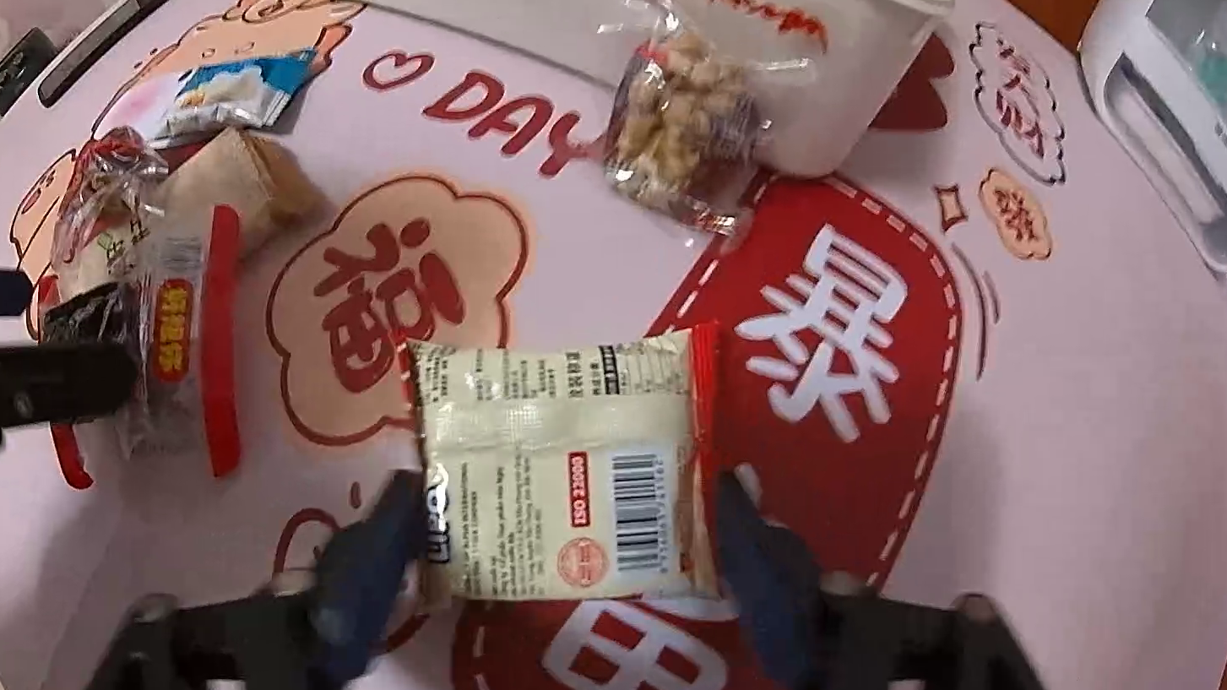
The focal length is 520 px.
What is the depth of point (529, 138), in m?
0.167
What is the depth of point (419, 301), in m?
0.142
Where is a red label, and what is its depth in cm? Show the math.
Pixel: (579, 491)
Endpoints: (577, 452), (580, 527)
Apparent size = sqrt((580 - 577)^2 + (527 - 452)^2) = 75 px
Real size ≈ 1.7 cm
Depth = focal length * real size / apparent size = 520 * 1.7 / 75 = 11.8 cm
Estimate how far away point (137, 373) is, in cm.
11.2
